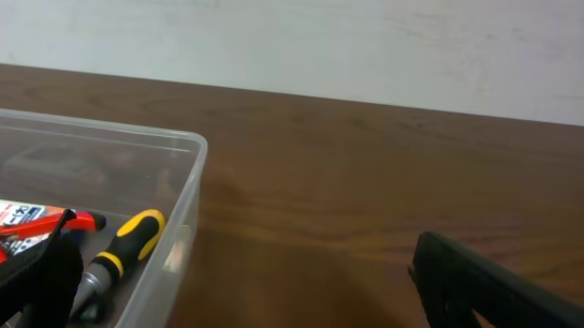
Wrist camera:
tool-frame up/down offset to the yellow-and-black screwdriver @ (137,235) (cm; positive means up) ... -12
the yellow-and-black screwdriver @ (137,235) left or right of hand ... left
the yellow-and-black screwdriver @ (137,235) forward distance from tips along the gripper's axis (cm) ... 15
